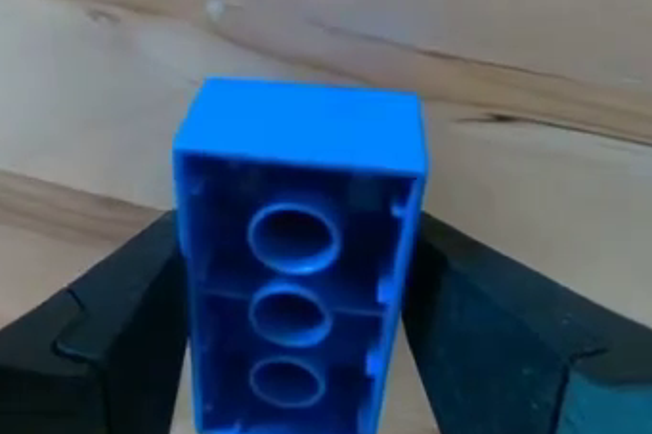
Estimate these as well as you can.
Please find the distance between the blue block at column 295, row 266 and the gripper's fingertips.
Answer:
I'd put it at 2.6 cm.
